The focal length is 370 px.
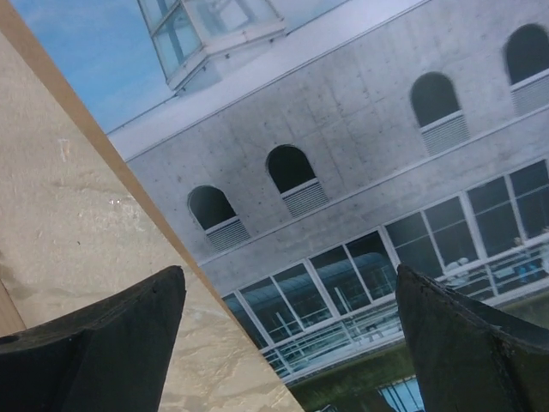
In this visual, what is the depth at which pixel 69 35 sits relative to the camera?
0.133 meters

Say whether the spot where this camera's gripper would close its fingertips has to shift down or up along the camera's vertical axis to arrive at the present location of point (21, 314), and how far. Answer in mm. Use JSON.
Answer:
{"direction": "down", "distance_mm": 27}

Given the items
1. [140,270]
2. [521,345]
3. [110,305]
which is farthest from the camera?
[140,270]

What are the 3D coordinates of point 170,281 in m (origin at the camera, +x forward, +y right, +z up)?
(0.130, -0.036, -0.026)

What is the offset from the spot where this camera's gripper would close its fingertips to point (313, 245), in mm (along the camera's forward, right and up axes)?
(15, 11, 11)

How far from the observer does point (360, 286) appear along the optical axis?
171 millimetres

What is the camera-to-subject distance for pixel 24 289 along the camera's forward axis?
18.7cm

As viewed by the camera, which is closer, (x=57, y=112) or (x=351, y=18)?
(x=351, y=18)

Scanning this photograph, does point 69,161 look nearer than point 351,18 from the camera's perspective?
No

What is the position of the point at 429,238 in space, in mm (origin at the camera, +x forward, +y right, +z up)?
(158, 67, -14)

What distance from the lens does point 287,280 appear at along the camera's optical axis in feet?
0.560

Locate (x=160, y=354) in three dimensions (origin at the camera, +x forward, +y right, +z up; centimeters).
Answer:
(12.0, -3.6, -4.8)

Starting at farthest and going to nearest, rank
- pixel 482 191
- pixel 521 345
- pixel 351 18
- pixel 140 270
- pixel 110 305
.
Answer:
pixel 140 270 > pixel 482 191 > pixel 351 18 > pixel 110 305 > pixel 521 345

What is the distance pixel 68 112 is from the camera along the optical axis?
5.77 inches

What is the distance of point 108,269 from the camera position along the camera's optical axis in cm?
17.9

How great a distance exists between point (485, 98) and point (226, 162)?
10.1cm

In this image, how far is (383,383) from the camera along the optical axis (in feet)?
0.639

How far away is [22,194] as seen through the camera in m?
0.165

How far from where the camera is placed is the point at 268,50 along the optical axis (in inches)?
5.16

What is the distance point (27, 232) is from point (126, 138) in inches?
2.84

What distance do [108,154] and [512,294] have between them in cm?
18.9

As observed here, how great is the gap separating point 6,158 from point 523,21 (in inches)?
8.04

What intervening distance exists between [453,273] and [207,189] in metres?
0.115

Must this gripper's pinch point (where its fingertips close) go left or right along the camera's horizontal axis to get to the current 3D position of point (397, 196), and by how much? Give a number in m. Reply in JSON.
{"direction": "right", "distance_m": 0.045}

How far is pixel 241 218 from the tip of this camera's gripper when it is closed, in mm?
32

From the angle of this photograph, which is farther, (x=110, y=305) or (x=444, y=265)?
(x=444, y=265)

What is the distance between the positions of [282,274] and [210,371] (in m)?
0.078
